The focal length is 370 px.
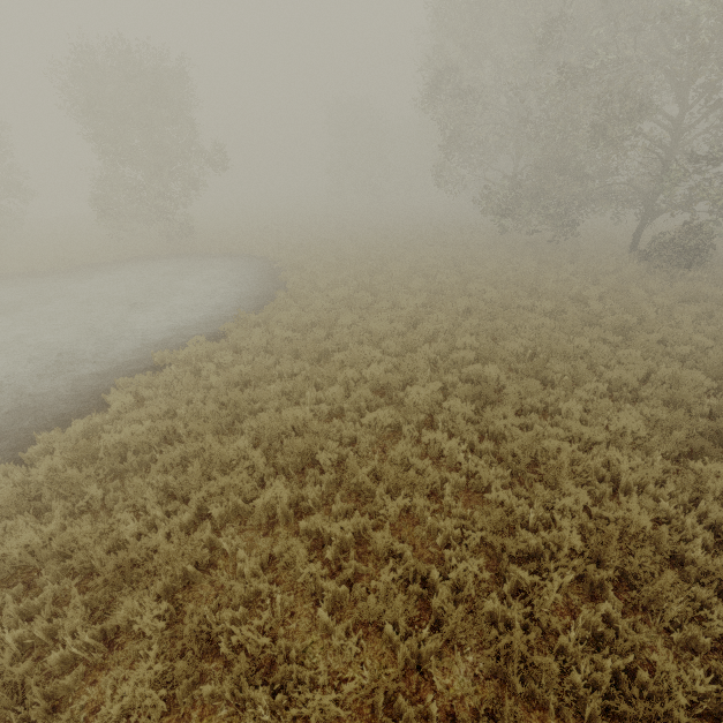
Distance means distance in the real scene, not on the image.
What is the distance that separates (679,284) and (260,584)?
60.5ft

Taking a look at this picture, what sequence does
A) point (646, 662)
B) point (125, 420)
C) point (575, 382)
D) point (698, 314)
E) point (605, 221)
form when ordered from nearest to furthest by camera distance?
point (646, 662), point (125, 420), point (575, 382), point (698, 314), point (605, 221)

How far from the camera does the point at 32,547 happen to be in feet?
16.2

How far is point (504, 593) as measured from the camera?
4.70m

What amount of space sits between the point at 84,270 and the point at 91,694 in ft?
76.3

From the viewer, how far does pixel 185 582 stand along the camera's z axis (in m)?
4.87

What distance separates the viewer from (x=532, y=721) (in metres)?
3.26

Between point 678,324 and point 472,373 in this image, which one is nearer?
point 472,373

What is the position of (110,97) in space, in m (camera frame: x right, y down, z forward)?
(-15.08, -15.84, 22.29)

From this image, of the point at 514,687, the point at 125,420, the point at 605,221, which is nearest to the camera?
the point at 514,687

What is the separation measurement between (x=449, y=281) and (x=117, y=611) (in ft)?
48.7

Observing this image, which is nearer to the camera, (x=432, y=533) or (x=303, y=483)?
(x=432, y=533)

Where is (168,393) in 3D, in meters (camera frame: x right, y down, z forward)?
(-4.56, 0.77, 8.78)

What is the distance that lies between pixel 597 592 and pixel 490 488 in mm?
1862

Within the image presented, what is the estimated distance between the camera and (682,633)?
4056mm

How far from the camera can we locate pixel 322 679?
3576mm

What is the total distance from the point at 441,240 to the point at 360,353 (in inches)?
703

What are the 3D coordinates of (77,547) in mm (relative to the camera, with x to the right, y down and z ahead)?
(-3665, 2400, 4795)

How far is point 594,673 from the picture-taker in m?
3.69

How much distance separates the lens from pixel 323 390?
8303 millimetres
